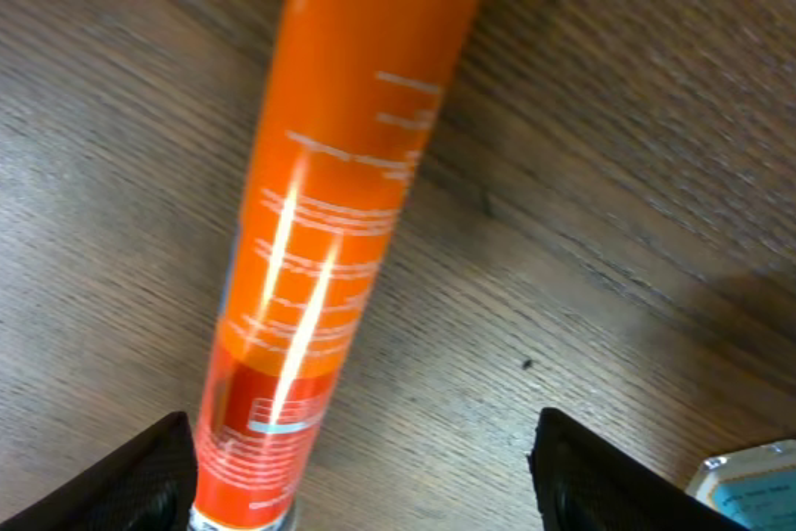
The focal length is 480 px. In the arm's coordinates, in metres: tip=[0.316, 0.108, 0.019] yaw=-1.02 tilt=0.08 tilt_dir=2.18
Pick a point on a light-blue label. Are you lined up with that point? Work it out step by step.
Light-blue label: pixel (781, 500)
Where the gripper would land: (374, 347)
Error right in the image ≈ 0.104 m
Error up in the image ≈ -0.033 m
Image right, in the arm's axes = (cos(yaw), sin(yaw)) = (cos(-1.02), sin(-1.02)) = (0.523, -0.852)
Image up, in the arm's axes = (-sin(yaw), cos(yaw)) = (0.852, 0.523)
Move = error right × image right + error up × image up = 0.104 × (0.523, -0.852) + (-0.033) × (0.852, 0.523) = (0.026, -0.106) m
Goal = tip + move = (0.316, 0.108) + (0.026, -0.106) = (0.342, 0.002) m
Length of the move = √(0.026² + (-0.106)²) = 0.109 m
Lined up (within 0.02 m)? 0.109 ≥ 0.02, so no
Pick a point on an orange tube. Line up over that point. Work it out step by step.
Orange tube: pixel (364, 50)
Where the gripper would land: (374, 347)
Error right in the image ≈ -0.001 m
Error up in the image ≈ 0.070 m
Image right, in the arm's axes = (cos(yaw), sin(yaw)) = (cos(-1.02), sin(-1.02)) = (0.523, -0.852)
Image up, in the arm's axes = (-sin(yaw), cos(yaw)) = (0.852, 0.523)
Move = error right × image right + error up × image up = -0.001 × (0.523, -0.852) + 0.070 × (0.852, 0.523) = (0.059, 0.037) m
Goal = tip + move = (0.316, 0.108) + (0.059, 0.037) = (0.375, 0.145) m
Length of the move = √(0.059² + 0.037²) = 0.070 m
Lined up before moving (within 0.02 m)? 0.070 ≥ 0.02, so no
